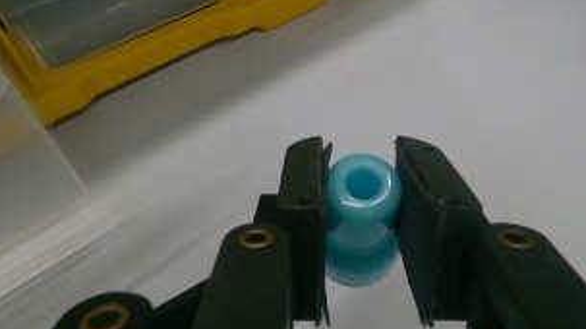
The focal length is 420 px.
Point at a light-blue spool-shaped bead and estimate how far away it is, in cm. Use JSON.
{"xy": [364, 182], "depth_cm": 9.6}
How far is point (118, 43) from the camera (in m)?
0.220
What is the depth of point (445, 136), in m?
0.220
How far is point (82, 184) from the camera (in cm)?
19.4
